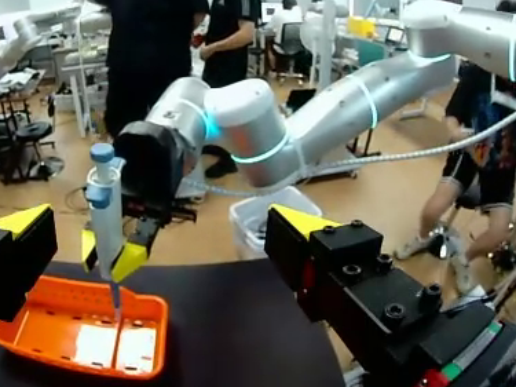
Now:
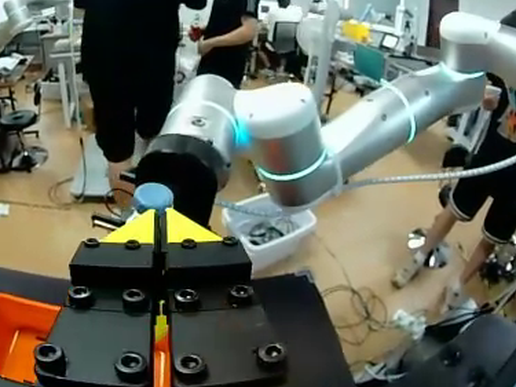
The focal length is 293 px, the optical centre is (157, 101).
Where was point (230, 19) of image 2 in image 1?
[228, 24]
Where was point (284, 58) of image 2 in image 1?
[292, 59]
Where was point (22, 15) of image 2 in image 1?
[32, 33]
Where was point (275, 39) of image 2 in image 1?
[284, 40]
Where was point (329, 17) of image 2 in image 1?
[327, 15]
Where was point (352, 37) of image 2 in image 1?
[358, 34]
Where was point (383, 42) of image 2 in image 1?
[388, 35]
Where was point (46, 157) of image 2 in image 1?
[62, 166]
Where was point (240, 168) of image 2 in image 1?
hidden
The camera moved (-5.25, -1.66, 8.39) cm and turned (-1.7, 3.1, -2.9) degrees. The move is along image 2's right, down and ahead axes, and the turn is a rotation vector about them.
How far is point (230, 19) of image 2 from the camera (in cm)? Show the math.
Same point in image 1: (228, 24)
Lens distortion: small
Without the rotation = (228, 24) rotated by (1.7, -3.1, 2.9) degrees = (216, 19)
Parallax in x = 216 - 230 = -14 px
Pixels from centre = 216 - 157 = 59 px
Depth = (focal length · move right - pixels from centre · move ahead) / parallax = (293 · (-5.25) - 59 · 8.39) / (-14) = (-1538.25 - 495.01) / (-14) = -2033.26 / (-14) = 145.2 cm
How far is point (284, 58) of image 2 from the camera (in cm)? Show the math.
Same point in image 1: (292, 59)
Lens distortion: too large to triangulate
Depth ≈ 411.5 cm
